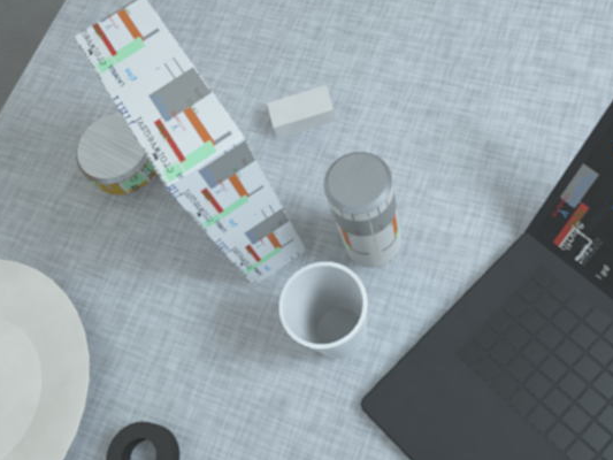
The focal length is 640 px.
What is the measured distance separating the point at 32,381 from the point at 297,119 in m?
0.362

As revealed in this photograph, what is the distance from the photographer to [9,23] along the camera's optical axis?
1.950 metres

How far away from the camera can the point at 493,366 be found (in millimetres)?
533

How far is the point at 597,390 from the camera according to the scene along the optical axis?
51.1 cm

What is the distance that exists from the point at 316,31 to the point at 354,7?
51 mm

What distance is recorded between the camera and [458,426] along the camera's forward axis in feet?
1.709

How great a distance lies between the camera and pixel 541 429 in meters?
0.507

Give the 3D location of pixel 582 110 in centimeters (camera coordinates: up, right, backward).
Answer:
(11.6, 26.9, -61.9)

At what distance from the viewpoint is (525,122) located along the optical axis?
626 mm

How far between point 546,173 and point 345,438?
30.9 cm

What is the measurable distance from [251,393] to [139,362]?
11.5 centimetres

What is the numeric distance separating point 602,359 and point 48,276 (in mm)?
530

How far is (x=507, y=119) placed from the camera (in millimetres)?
631

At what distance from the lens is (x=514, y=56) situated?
65.7cm

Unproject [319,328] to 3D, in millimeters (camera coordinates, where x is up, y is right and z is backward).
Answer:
(-90, 12, -583)

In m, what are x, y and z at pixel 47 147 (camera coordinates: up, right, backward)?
(0.092, -0.289, -0.726)

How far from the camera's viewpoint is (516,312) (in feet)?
1.791
